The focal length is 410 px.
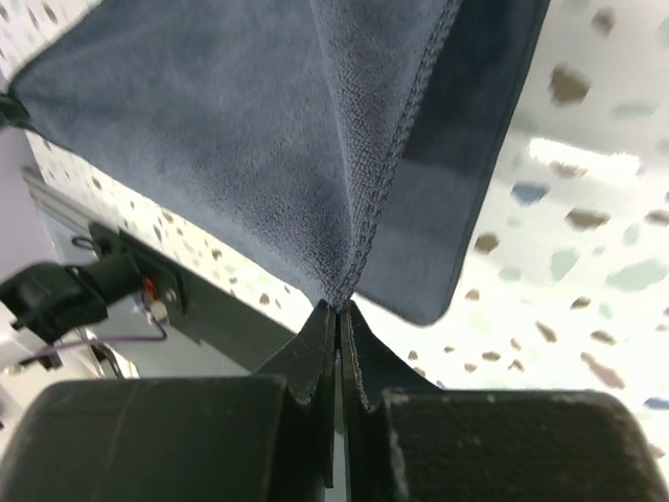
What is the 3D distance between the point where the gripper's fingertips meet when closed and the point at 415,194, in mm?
138

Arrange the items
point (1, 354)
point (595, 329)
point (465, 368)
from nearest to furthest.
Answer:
point (595, 329), point (465, 368), point (1, 354)

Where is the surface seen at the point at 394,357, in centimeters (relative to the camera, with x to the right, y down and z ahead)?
(1.1, 2.2, 9.0)

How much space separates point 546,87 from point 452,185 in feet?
0.23

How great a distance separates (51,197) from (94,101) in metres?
0.48

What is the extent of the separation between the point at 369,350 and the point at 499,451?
64 mm

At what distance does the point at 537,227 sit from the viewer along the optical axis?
0.23 meters

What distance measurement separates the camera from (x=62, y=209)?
639 mm

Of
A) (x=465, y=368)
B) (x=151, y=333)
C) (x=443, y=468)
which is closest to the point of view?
(x=443, y=468)

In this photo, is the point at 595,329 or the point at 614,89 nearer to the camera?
the point at 614,89

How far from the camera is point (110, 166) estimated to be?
0.25 metres

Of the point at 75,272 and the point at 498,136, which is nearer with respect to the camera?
the point at 498,136

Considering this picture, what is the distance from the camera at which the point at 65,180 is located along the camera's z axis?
594 mm

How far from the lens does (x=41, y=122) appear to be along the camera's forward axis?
0.27m

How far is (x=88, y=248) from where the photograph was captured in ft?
2.12

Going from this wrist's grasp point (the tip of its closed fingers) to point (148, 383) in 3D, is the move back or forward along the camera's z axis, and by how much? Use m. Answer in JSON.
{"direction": "back", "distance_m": 0.116}

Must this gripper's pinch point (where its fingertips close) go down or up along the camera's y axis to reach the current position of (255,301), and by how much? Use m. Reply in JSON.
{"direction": "down", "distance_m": 0.030}

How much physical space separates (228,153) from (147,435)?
7.73 inches

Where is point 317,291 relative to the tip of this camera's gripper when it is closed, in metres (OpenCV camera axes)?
(-0.008, -0.006, -0.003)

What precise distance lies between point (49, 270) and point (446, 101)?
0.48m

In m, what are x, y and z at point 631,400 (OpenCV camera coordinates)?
(0.178, 0.088, 0.250)

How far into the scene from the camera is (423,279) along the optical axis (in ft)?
0.97

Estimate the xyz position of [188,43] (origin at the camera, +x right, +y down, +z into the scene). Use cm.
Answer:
(-9.3, -12.9, 24.6)

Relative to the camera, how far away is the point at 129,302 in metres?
0.65

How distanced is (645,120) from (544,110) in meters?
0.04

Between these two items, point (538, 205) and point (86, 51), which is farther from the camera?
point (86, 51)

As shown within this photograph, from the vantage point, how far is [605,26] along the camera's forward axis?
0.581 ft
